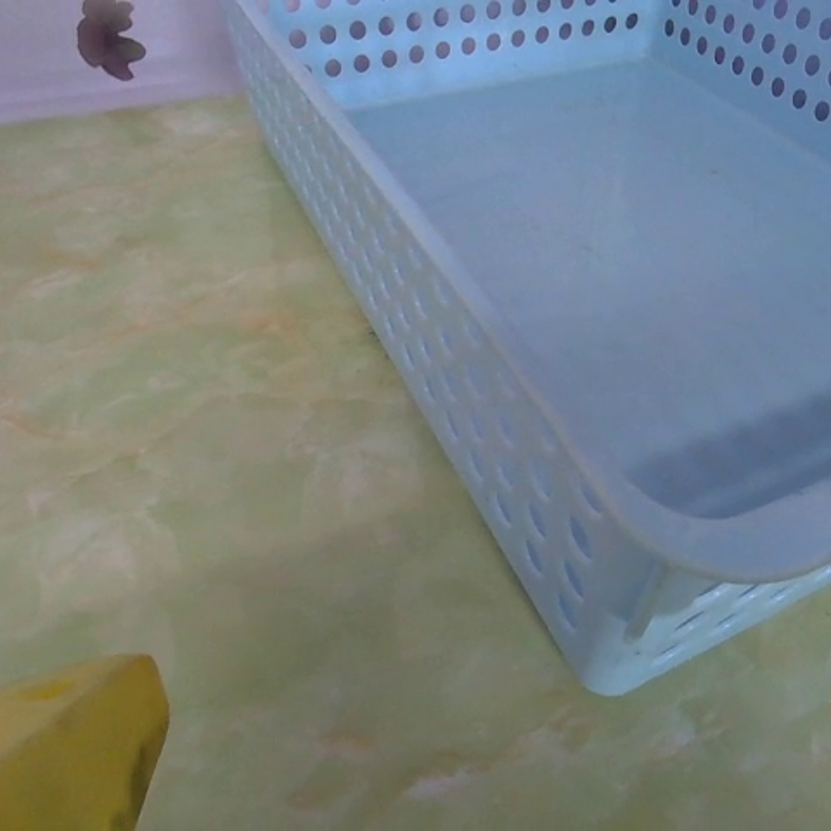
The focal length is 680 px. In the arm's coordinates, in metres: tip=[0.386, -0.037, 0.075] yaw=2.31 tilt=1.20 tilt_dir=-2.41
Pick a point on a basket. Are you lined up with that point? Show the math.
Basket: at (686, 264)
Where the gripper would land, going straight down: (494, 806)
Error right in the picture: about 0.077 m
Error up in the picture: about 0.185 m
Picture right, in the arm's axes = (cos(yaw), sin(yaw)) = (cos(2.31), sin(2.31)) = (-0.674, 0.739)
Picture up, in the arm's axes = (-sin(yaw), cos(yaw)) = (-0.739, -0.674)
Move = error right * picture right + error up * picture up = 0.077 * (-0.674, 0.739) + 0.185 * (-0.739, -0.674) = (-0.189, -0.068) m
Goal = tip + move = (0.386, -0.037) + (-0.189, -0.068) = (0.197, -0.105) m
Length of the move = sqrt((-0.189)^2 + (-0.068)^2) = 0.201 m
Lined up (within 0.02 m)? 0.201 >= 0.02, so no
